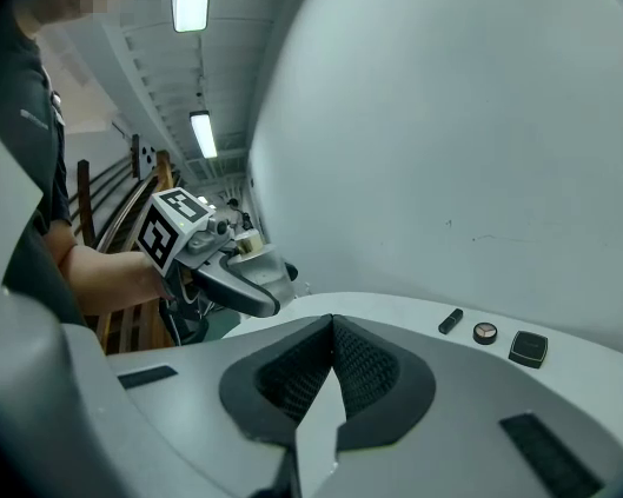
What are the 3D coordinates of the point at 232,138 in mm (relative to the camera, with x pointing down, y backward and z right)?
(-1790, -2547, -1359)

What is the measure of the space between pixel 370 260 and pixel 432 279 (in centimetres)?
26.3

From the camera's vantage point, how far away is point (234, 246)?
0.241m

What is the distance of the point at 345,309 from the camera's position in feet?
1.742

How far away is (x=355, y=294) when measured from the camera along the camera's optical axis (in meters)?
0.590

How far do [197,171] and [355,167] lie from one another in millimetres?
3779

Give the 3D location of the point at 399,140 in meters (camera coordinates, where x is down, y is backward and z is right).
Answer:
(-0.280, -0.374, 0.224)

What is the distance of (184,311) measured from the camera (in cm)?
20.8

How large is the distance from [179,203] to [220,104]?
2400mm

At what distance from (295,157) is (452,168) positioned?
930 millimetres

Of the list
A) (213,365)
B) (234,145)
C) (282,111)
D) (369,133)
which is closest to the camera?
(213,365)

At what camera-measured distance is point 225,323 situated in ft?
7.104

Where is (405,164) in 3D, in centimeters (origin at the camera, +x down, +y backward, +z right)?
(-21.8, -38.6, 24.0)

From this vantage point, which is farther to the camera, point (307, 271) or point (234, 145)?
point (234, 145)

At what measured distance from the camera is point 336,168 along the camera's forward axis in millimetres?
672

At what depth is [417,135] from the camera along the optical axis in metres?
0.326

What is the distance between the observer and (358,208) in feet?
2.052

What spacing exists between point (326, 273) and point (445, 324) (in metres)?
0.816

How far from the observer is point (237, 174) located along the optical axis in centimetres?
378.7

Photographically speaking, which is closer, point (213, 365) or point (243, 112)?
point (213, 365)

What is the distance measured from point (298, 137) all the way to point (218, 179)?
3690 millimetres

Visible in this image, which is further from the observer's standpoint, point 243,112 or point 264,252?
point 243,112

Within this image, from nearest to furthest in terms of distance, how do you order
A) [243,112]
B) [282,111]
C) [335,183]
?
[335,183] < [282,111] < [243,112]
